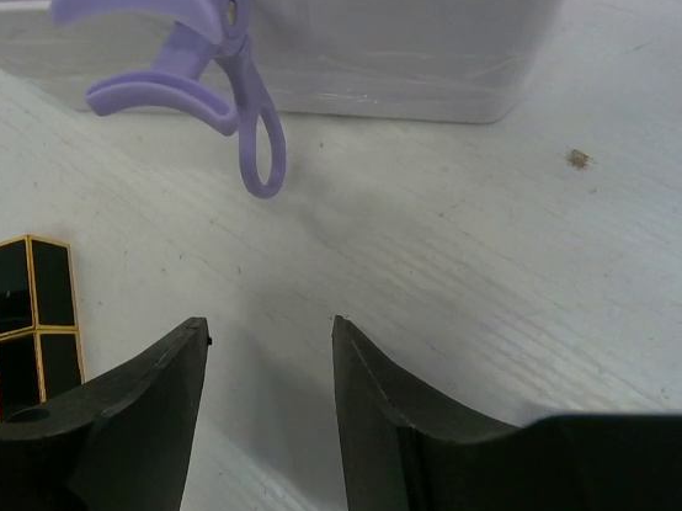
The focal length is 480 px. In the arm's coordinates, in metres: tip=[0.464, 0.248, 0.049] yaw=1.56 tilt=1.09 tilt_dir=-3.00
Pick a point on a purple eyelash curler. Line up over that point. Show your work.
Purple eyelash curler: pixel (227, 68)
Spot straight below the gripper: (288, 336)
Error right in the image ≈ 0.002 m
Error up in the image ≈ 0.062 m
Image right, in the arm's axes = (cos(yaw), sin(yaw)) = (cos(1.56), sin(1.56)) = (0.011, 1.000)
Image up, in the arm's axes = (-sin(yaw), cos(yaw)) = (-1.000, 0.011)
Move = error right * image right + error up * image up = 0.002 * (0.011, 1.000) + 0.062 * (-1.000, 0.011) = (-0.062, 0.003) m
Target = tip + move = (0.464, 0.248) + (-0.062, 0.003) = (0.402, 0.251) m
Length of the move = sqrt((-0.062)^2 + 0.003^2) = 0.062 m
Lined up already (within 0.02 m)? 0.062 >= 0.02, so no
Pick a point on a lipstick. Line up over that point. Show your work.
Lipstick: pixel (32, 326)
Spot straight below the gripper: (288, 336)
Error right in the image ≈ -0.093 m
Error up in the image ≈ 0.002 m
Image right, in the arm's axes = (cos(yaw), sin(yaw)) = (cos(1.56), sin(1.56)) = (0.011, 1.000)
Image up, in the arm's axes = (-sin(yaw), cos(yaw)) = (-1.000, 0.011)
Move = error right * image right + error up * image up = -0.093 * (0.011, 1.000) + 0.002 * (-1.000, 0.011) = (-0.003, -0.093) m
Target = tip + move = (0.464, 0.248) + (-0.003, -0.093) = (0.461, 0.155) m
Length of the move = sqrt((-0.003)^2 + (-0.093)^2) = 0.093 m
Lined up already (within 0.02 m)? 0.093 >= 0.02, so no
